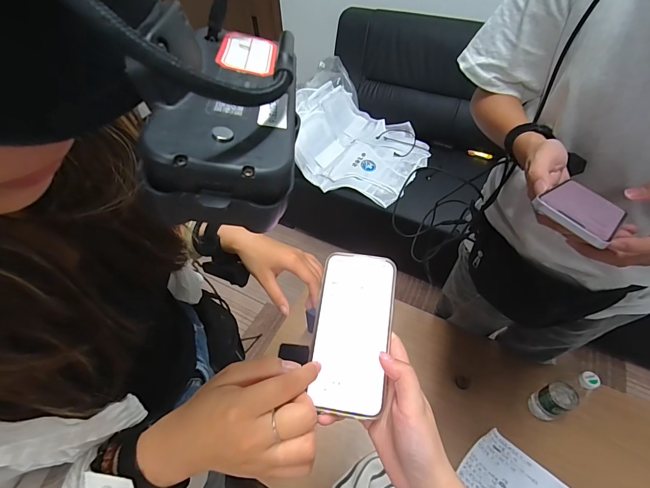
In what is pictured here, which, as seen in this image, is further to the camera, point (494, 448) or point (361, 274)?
point (494, 448)

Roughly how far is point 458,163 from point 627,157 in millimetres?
1208

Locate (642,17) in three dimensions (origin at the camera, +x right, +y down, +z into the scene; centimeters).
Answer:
(35.4, -25.3, 37.3)

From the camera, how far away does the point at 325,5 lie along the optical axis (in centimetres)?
182.7

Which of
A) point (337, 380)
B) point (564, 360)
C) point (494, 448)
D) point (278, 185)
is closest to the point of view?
point (278, 185)

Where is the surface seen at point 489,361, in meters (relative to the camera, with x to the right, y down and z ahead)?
(0.452, 0.323, 0.920)

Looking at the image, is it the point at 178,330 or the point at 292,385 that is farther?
the point at 178,330

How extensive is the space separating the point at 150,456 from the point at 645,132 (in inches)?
24.64

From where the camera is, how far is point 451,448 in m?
0.81

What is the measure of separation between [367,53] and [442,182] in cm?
76.4

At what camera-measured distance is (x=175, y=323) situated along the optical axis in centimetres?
47.3

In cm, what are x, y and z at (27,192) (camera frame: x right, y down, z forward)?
(-15.4, -2.7, 17.4)

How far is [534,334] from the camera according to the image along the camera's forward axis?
2.554 feet

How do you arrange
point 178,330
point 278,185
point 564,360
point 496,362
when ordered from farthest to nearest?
point 564,360
point 496,362
point 178,330
point 278,185

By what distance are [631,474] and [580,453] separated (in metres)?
0.10

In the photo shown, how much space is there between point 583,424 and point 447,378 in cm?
32.7

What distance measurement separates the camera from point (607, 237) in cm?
29.6

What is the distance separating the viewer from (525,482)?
750 millimetres

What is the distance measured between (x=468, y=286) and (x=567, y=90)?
0.46 m

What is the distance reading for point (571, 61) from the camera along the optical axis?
44.7 cm

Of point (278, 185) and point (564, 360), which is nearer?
point (278, 185)

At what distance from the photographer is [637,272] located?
0.52 meters

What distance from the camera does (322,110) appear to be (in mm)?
1566
